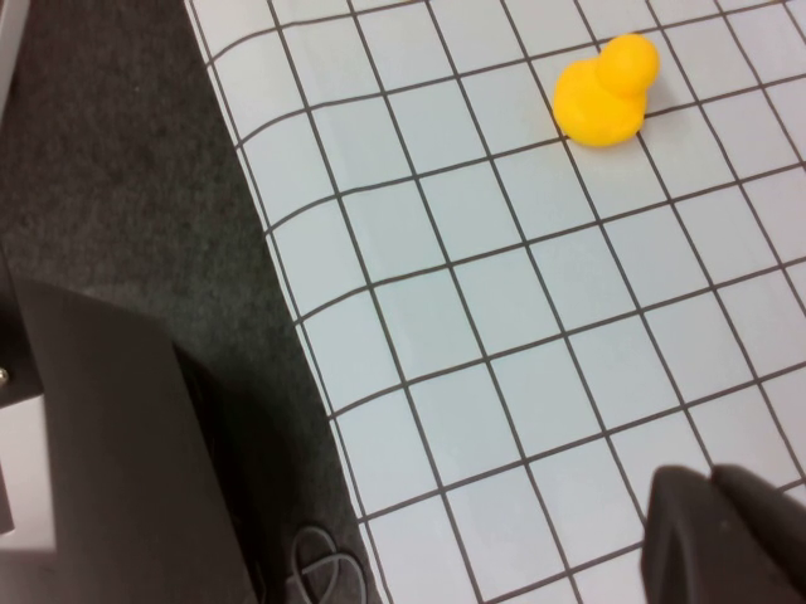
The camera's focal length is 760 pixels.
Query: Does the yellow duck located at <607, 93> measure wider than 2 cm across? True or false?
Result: true
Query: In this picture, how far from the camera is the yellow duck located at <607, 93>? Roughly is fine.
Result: roughly 38 cm
